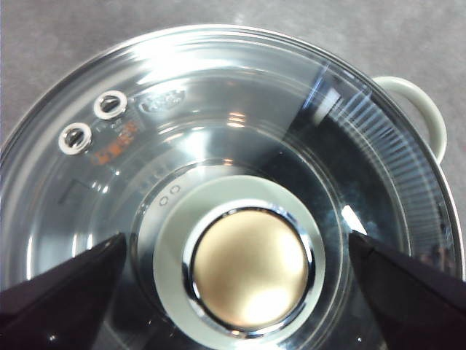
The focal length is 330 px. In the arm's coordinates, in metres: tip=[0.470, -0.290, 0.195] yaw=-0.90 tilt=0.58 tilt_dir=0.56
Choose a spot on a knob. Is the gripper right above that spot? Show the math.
Knob: at (247, 265)
Where the gripper would land: (238, 242)
Offset right in the picture ≈ 0.002 m
Offset up in the picture ≈ -0.008 m
Picture right, in the arm's axes = (cos(yaw), sin(yaw)) = (cos(-0.90), sin(-0.90)) = (0.622, -0.783)
Picture up, in the arm's axes = (-sin(yaw), cos(yaw)) = (0.783, 0.622)
Move = offset right × picture right + offset up × picture up = 0.002 × (0.622, -0.783) + (-0.008) × (0.783, 0.622) = (-0.005, -0.007) m
Target = tip + move = (0.470, -0.290) + (-0.005, -0.007) = (0.465, -0.297) m
Distance to move = √((-0.005)² + (-0.007)²) = 0.009 m
Lined up (within 0.02 m)? 0.009 < 0.02, so yes
